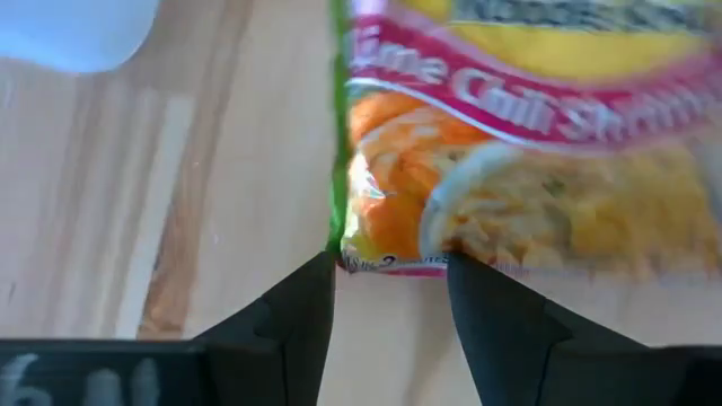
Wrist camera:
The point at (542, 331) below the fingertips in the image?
yes

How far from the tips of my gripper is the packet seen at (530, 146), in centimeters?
5.4

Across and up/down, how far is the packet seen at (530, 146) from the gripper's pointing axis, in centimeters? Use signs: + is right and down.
3.9, -3.5

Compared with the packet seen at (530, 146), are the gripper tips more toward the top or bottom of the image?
bottom

